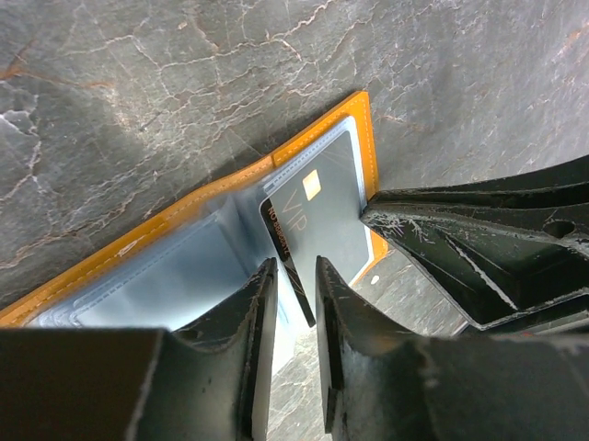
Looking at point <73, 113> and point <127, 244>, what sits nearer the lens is point <73, 113>.
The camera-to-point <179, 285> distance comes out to 13 cm.
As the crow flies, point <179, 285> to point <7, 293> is 5 cm.
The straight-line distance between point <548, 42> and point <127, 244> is 32 cm.
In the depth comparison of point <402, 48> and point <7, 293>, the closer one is point <7, 293>.
